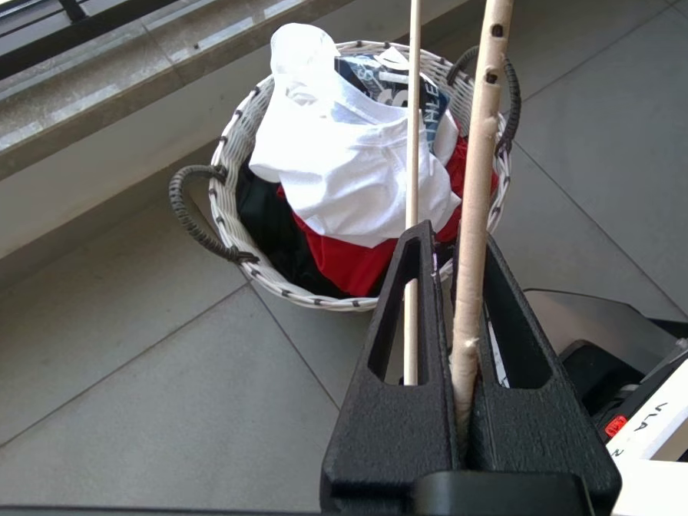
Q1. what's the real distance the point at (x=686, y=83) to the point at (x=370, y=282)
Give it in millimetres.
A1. I'd say 943 millimetres.

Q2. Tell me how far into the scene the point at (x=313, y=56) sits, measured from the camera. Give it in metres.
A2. Its depth is about 0.548 metres.

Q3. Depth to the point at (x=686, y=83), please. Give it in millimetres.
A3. The depth is 1038 millimetres.

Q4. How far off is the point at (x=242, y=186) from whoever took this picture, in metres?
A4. Roughly 0.662 metres from the viewpoint.

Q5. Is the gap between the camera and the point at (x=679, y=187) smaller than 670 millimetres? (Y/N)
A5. N.

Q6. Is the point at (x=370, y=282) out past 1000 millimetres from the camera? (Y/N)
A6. N.

